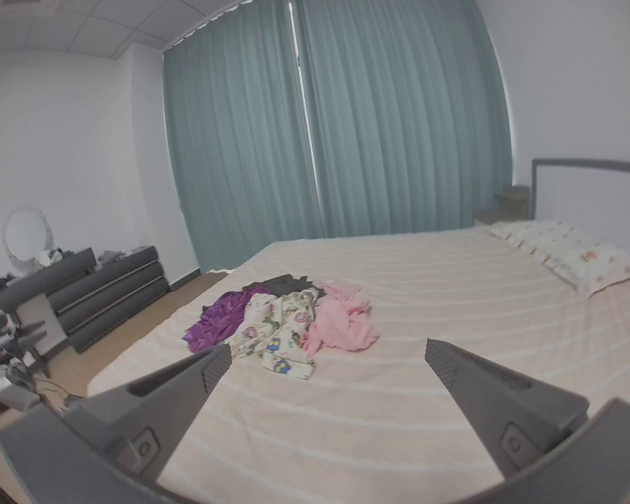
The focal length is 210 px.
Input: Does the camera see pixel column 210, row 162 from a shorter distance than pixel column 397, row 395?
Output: no
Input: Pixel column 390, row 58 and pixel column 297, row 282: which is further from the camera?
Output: pixel column 390, row 58
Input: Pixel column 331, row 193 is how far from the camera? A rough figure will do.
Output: about 1.7 m
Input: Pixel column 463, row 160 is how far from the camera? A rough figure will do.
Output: about 1.3 m
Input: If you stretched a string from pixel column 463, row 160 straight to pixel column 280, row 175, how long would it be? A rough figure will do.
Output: about 1.5 m
